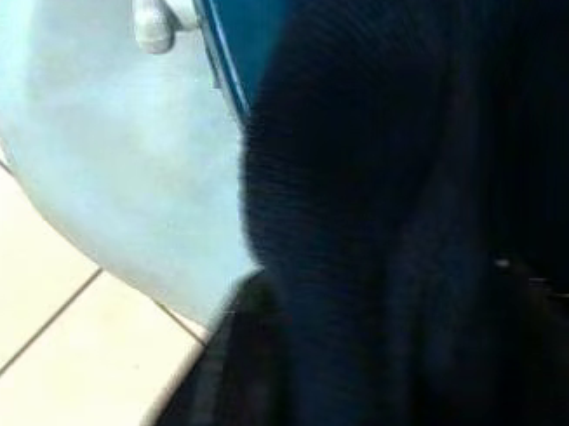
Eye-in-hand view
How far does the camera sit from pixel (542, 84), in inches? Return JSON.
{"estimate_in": 4}

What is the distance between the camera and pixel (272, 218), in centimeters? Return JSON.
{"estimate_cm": 8}

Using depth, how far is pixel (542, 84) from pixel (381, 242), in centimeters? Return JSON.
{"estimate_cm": 5}

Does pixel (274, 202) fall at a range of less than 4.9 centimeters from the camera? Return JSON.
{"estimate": false}

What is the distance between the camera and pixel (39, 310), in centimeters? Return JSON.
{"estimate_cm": 76}

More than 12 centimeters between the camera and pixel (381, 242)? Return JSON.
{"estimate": false}

